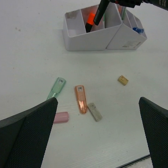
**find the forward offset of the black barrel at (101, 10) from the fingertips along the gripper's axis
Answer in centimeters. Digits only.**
29.9

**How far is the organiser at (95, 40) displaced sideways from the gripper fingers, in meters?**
0.017 to the left

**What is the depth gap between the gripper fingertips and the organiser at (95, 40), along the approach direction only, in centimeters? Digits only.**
30.9

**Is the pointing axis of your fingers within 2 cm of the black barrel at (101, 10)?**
yes

